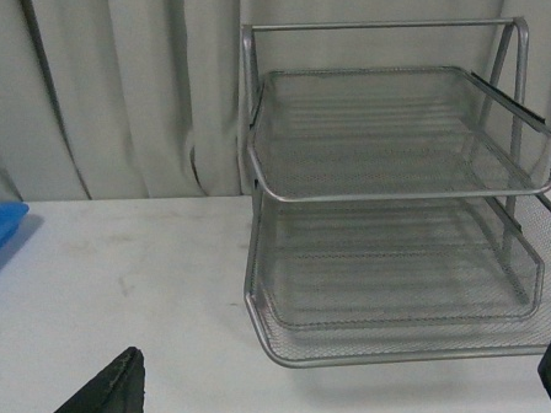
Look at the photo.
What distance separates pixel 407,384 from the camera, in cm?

42.3 centimeters

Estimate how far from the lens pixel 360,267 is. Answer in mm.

582 millimeters

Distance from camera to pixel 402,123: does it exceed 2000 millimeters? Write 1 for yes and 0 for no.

0

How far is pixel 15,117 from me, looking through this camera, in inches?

26.9 inches

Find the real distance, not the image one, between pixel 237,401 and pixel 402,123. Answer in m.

0.474 meters

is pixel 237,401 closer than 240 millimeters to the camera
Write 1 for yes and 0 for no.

0

